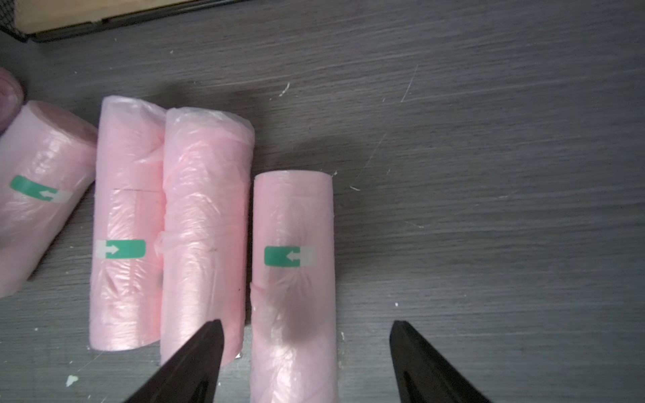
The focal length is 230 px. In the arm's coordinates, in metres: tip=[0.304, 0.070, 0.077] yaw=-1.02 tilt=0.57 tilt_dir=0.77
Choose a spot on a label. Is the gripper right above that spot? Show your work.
Label: pixel (281, 256)
Spot straight below the gripper: (317, 315)
Gap right in the image ≈ -0.019 m
Gap up in the image ≈ 0.027 m
Image right, in the arm's axes = (cos(yaw), sin(yaw)) = (cos(-1.02), sin(-1.02)) = (0.523, -0.852)
Image up, in the arm's axes = (-sin(yaw), cos(yaw)) = (0.852, 0.523)
Move = gap right × image right + gap up × image up = -0.019 × (0.523, -0.852) + 0.027 × (0.852, 0.523) = (0.013, 0.030) m
New position = tip + move = (0.304, 0.070) + (0.013, 0.030) = (0.317, 0.100) m
Distance to move = √(0.013² + 0.030²) = 0.033 m
Lined up (within 0.02 m)? 0.033 ≥ 0.02, so no
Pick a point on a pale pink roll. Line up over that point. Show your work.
Pale pink roll: pixel (294, 364)
Spot straight below the gripper: (317, 315)
Gap right in the image ≈ -0.011 m
Gap up in the image ≈ -0.023 m
Image right, in the arm's axes = (cos(yaw), sin(yaw)) = (cos(-1.02), sin(-1.02)) = (0.523, -0.852)
Image up, in the arm's axes = (-sin(yaw), cos(yaw)) = (0.852, 0.523)
Move = gap right × image right + gap up × image up = -0.011 × (0.523, -0.852) + (-0.023) × (0.852, 0.523) = (-0.025, -0.003) m
New position = tip + move = (0.304, 0.070) + (-0.025, -0.003) = (0.279, 0.067) m
Distance to move = √((-0.025)² + (-0.003)²) = 0.025 m
Lined up before the move (within 0.02 m)? 0.025 ≥ 0.02, so no
